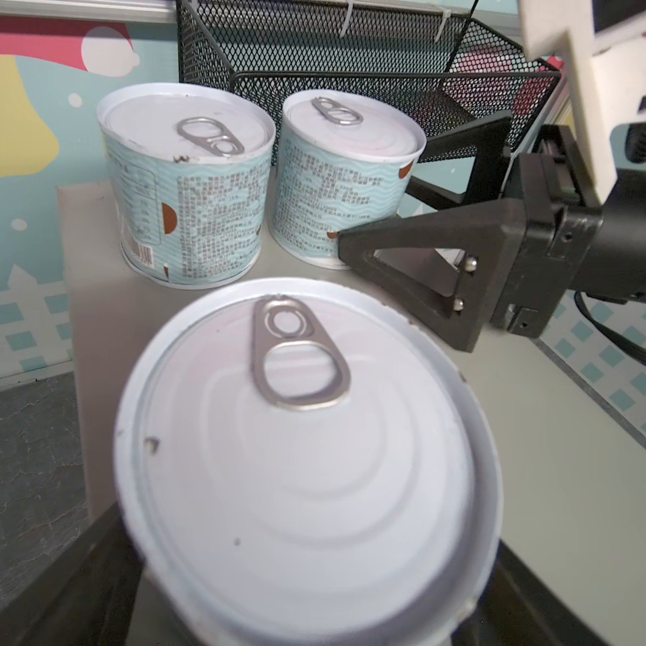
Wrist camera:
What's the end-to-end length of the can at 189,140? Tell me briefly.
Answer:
The real-world length of the can at 189,140 comes to approximately 9.3 cm.
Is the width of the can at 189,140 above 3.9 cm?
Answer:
Yep.
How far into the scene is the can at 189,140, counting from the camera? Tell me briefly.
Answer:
Along the camera's viewing axis, the can at 189,140 is 14.6 cm out.
